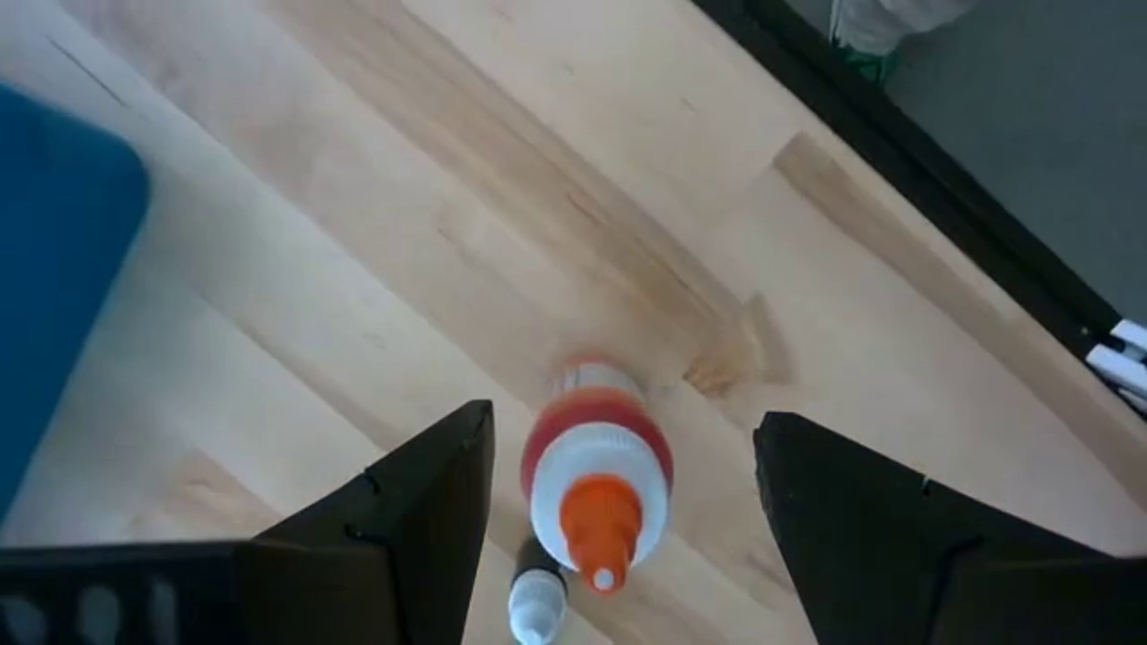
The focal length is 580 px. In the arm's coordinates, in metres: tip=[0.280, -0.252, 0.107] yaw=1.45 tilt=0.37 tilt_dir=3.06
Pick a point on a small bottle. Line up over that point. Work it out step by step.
Small bottle: at (595, 457)
Going straight down, the gripper lands at: (630, 426)
Error right in the picture ≈ -0.006 m
Error up in the picture ≈ -0.006 m
Picture right, in the arm's axes = (cos(yaw), sin(yaw)) = (cos(1.45), sin(1.45)) = (0.121, 0.993)
Picture up, in the arm's axes = (-sin(yaw), cos(yaw)) = (-0.993, 0.121)
Move = error right × picture right + error up × picture up = -0.006 × (0.121, 0.993) + (-0.006) × (-0.993, 0.121) = (0.005, -0.007) m
New position = tip + move = (0.280, -0.252) + (0.005, -0.007) = (0.285, -0.259) m
Distance to move = √(0.005² + (-0.007)²) = 0.009 m
Lined up to begin with (within 0.02 m)? 0.009 < 0.02, so yes
